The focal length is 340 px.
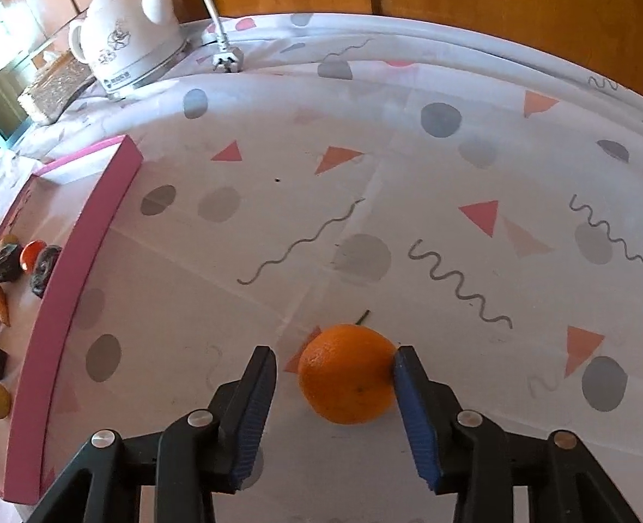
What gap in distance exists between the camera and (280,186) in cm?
21.4

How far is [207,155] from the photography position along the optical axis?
0.24 meters

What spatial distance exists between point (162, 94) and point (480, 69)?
310 mm

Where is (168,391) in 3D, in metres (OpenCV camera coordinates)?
(-0.080, 0.067, 0.152)

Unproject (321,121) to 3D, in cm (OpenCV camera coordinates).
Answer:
(-0.1, -10.8, 24.4)

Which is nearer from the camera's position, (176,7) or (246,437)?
(246,437)

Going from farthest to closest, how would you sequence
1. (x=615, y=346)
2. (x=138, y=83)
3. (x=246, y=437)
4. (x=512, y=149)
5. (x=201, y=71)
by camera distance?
1. (x=138, y=83)
2. (x=201, y=71)
3. (x=512, y=149)
4. (x=615, y=346)
5. (x=246, y=437)

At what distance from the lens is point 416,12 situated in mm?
277

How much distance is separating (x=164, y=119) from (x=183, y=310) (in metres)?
0.22

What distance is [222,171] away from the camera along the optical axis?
231 mm

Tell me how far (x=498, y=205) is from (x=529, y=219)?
0.072ft

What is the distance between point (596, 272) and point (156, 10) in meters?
0.54

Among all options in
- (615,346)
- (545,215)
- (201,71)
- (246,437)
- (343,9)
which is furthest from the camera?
(201,71)

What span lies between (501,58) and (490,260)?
0.23 m

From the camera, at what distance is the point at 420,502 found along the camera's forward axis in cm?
11.0

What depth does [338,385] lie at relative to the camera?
116 millimetres

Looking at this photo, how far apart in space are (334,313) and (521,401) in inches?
3.98

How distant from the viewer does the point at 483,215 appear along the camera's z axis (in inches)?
7.07

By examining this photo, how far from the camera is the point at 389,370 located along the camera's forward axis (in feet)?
0.39

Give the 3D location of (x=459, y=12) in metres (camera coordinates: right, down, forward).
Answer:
(0.138, -0.256, 0.253)

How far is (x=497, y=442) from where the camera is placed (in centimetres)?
6.3

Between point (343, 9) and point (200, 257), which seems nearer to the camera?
point (200, 257)
